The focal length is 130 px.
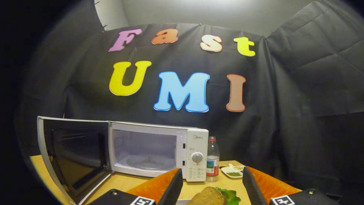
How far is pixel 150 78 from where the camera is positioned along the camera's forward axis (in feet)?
2.882

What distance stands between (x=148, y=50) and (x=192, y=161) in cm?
95.0

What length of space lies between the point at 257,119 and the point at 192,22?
4.390 feet

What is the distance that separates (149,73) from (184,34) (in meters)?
0.532

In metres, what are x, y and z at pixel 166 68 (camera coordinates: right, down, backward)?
(-0.115, -0.274, -0.903)

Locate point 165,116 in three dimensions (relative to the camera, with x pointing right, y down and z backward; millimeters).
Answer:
(-102, 92, -809)

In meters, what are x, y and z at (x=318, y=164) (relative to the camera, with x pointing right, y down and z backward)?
(0.656, 0.337, -0.303)

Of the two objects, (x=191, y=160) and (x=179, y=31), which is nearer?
(x=191, y=160)

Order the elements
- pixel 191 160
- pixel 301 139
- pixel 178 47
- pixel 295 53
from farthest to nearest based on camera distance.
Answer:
pixel 178 47 > pixel 295 53 > pixel 301 139 > pixel 191 160

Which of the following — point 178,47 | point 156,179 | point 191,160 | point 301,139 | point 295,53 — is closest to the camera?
point 156,179

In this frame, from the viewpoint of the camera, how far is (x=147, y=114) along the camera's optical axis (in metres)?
0.814

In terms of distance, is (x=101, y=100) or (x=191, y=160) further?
(x=101, y=100)

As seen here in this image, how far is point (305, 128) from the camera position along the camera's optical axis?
47.8 cm

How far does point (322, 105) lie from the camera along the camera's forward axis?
0.388 meters

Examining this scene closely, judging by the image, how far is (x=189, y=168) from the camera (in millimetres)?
418

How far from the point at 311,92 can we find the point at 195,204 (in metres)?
0.824

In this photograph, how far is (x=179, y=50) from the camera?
962 millimetres

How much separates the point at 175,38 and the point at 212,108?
75.7 cm

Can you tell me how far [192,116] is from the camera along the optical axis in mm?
808

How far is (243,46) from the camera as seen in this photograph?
3.281 feet

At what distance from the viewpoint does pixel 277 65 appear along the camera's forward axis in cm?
83.0

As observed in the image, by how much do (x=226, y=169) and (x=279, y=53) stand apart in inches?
42.35

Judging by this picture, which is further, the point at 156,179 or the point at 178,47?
the point at 178,47
